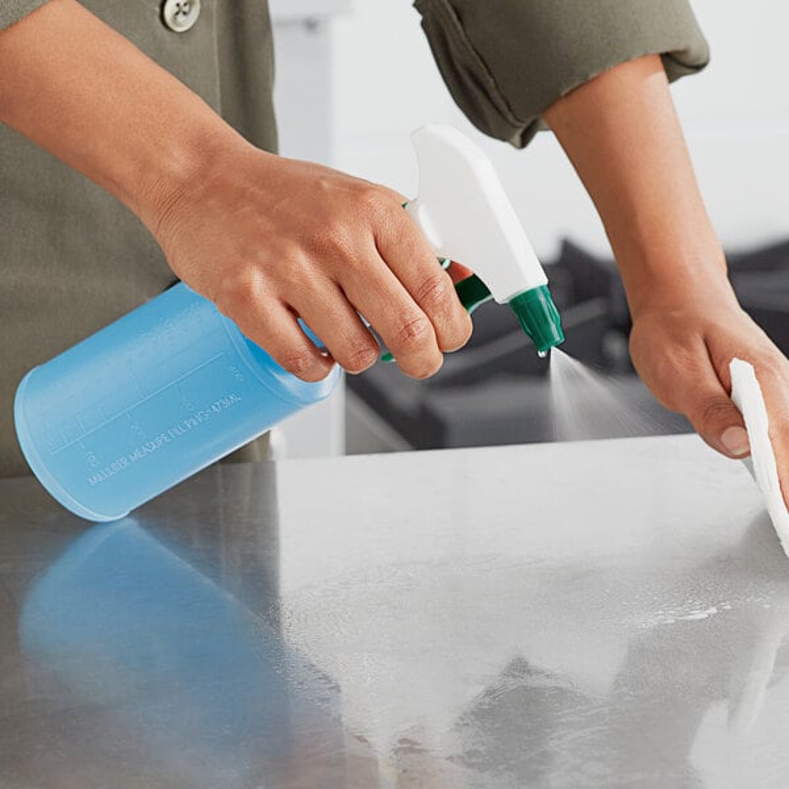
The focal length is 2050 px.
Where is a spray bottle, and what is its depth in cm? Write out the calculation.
Pixel: (224, 375)
Edges: (30, 466), (516, 217)
Apparent span = √((516 - 30)² + (466 - 217)²) = 546 px
Real span ≈ 24.0 cm
Distance = focal length · real span / apparent span = 2050 · 24.0 / 546 = 90.1 cm
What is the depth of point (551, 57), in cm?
105.3
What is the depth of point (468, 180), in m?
0.826
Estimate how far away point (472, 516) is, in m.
0.972
